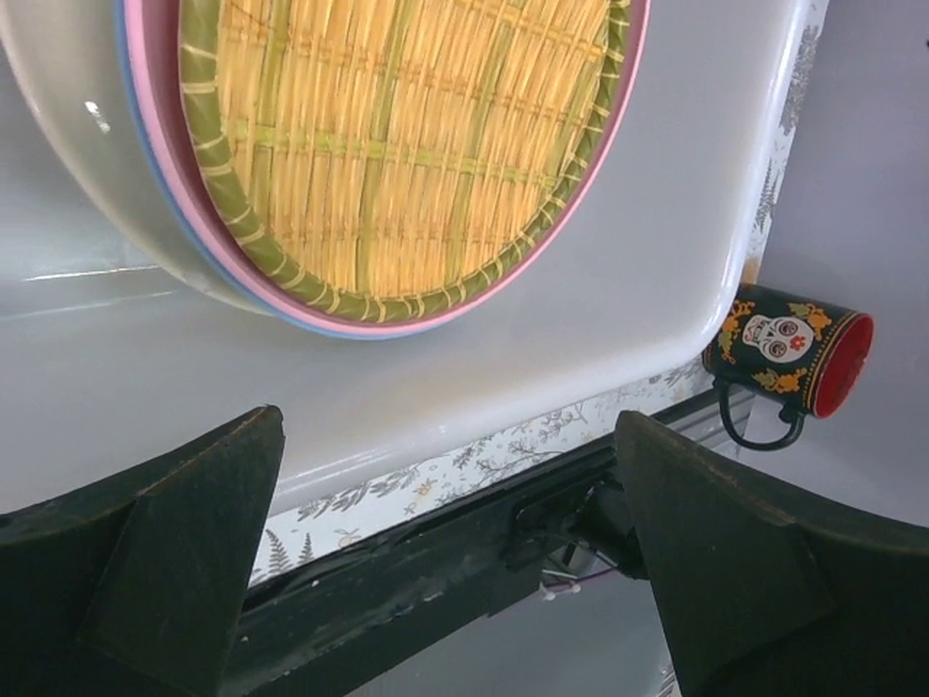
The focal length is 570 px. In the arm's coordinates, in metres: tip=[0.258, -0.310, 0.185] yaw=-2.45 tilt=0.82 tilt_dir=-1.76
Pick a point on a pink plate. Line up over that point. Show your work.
Pink plate: pixel (156, 116)
Going straight down, the gripper lands at: (312, 339)
Gap right in the picture ≈ -0.044 m
Gap up in the picture ≈ 0.074 m
Picture right, in the arm's axes = (cos(yaw), sin(yaw)) = (cos(-2.45), sin(-2.45)) = (-0.770, -0.638)
Picture up, in the arm's axes = (-sin(yaw), cos(yaw)) = (0.638, -0.770)
Move = gap right · picture right + gap up · picture up = -0.044 · (-0.770, -0.638) + 0.074 · (0.638, -0.770) = (0.081, -0.029) m
Goal = tip + move = (0.258, -0.310) + (0.081, -0.029) = (0.339, -0.339) m
Distance to move = √(0.081² + (-0.029)²) = 0.086 m
Already lined up (within 0.02 m)? 0.086 ≥ 0.02, so no
